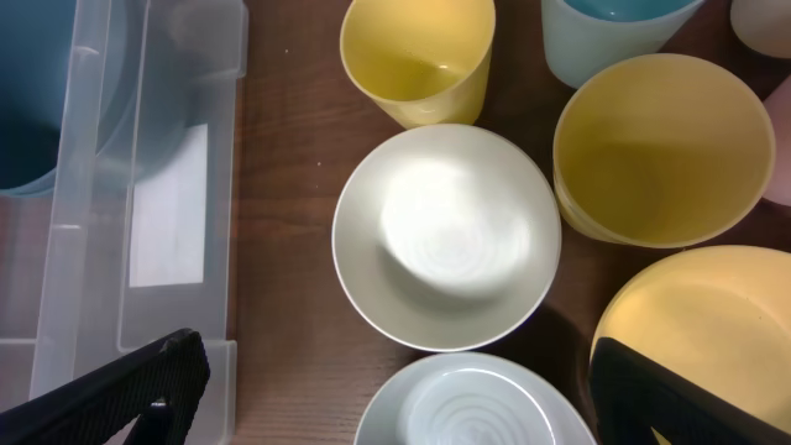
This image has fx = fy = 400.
In order to align with the white bowl at (446, 226), should the arm translate left or right?
right
Distance from the jaw tips to the yellow cup at (415, 42) along the approach axis, in cm?
around 19.5 centimeters
Looking at the image, how far left or right of the fingertips is the yellow cup at (415, 42), in cm?
1.3 centimeters to the right
